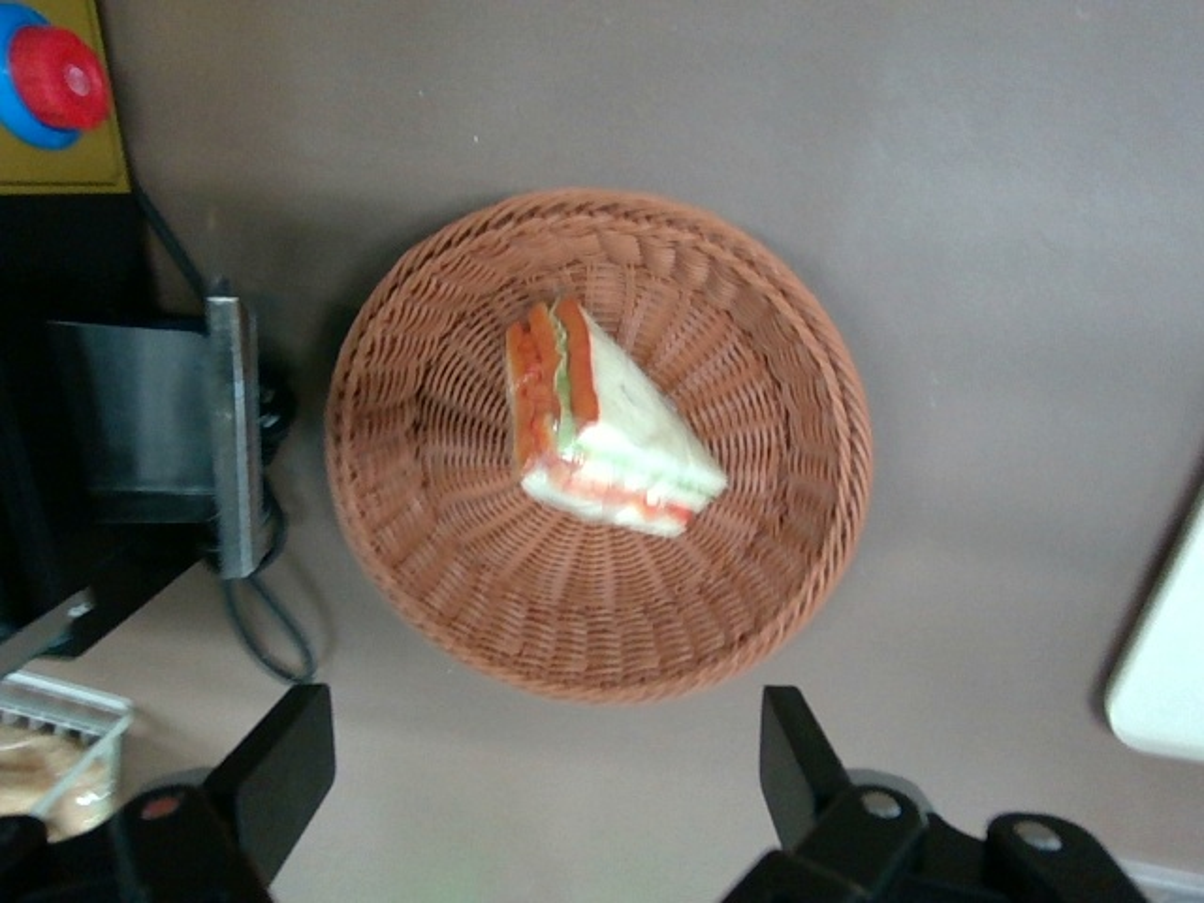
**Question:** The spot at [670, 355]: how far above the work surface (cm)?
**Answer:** 1.7

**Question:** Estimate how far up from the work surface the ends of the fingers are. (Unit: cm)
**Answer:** 28.2

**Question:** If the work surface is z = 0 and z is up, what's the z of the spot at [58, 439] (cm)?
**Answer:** 9.9

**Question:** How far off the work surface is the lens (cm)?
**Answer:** 41.4

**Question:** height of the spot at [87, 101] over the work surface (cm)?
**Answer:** 6.7

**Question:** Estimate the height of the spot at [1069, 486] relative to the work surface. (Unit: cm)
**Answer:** 0.0

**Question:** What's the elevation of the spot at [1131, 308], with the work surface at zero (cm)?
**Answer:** 0.0

